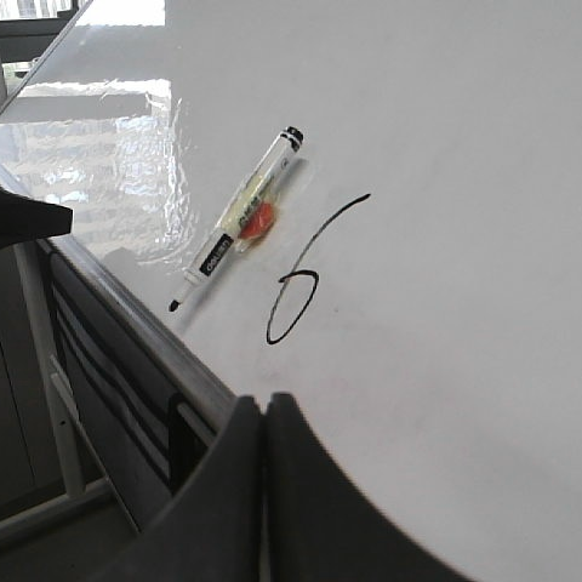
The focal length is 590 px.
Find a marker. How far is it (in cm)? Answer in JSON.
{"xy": [275, 160], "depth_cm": 38.1}
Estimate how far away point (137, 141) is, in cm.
58.5
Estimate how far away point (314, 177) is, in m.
0.38
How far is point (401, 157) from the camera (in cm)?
34.3
